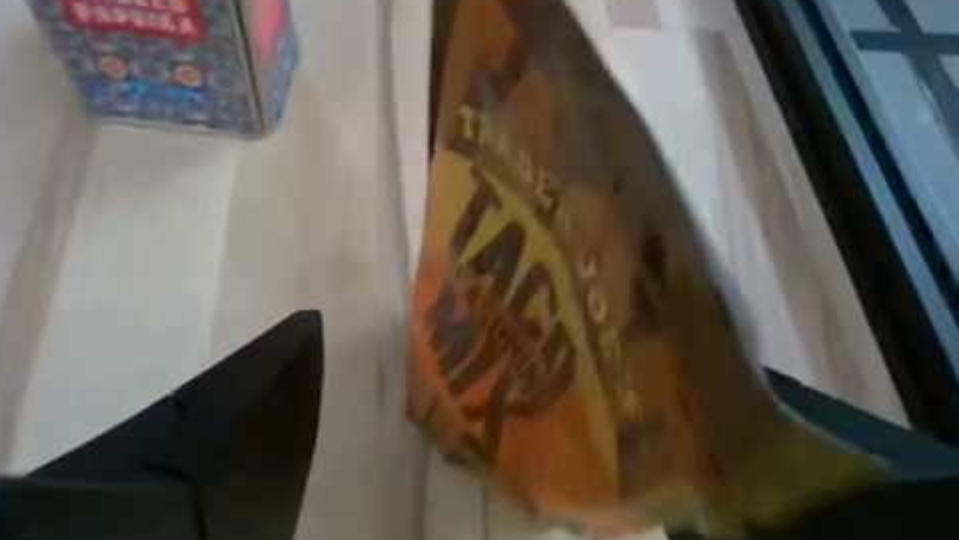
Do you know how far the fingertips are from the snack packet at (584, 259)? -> ~0.038 m.
